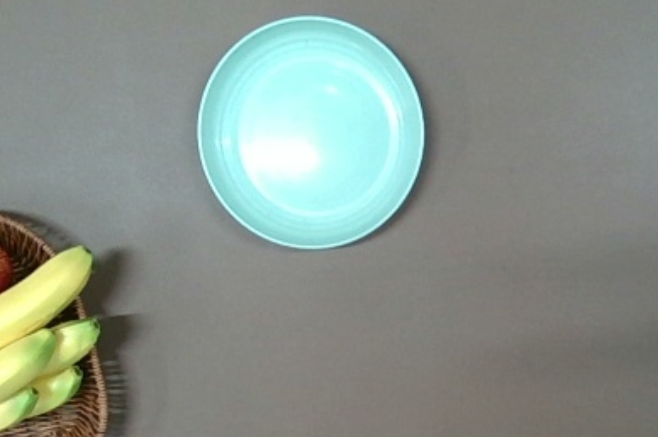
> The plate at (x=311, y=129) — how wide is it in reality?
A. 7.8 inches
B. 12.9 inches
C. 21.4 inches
A. 7.8 inches
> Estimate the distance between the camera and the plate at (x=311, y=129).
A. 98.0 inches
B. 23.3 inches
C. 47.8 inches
B. 23.3 inches
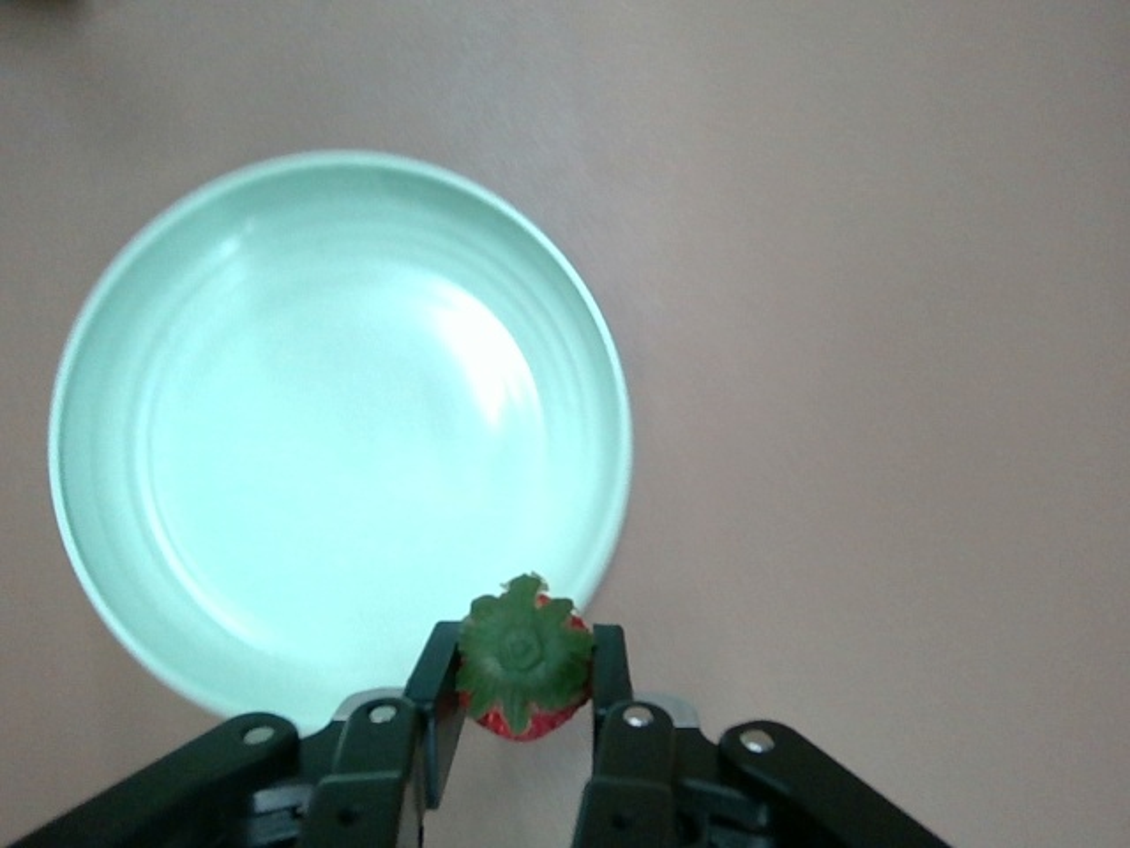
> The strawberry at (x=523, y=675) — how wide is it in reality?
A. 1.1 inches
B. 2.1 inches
A. 1.1 inches
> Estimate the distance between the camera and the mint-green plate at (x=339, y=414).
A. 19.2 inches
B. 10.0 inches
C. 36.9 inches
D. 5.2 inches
B. 10.0 inches
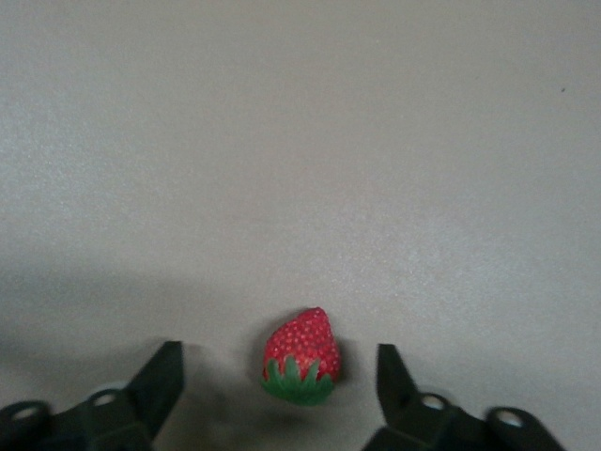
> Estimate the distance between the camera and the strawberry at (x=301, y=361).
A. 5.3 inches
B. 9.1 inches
A. 5.3 inches
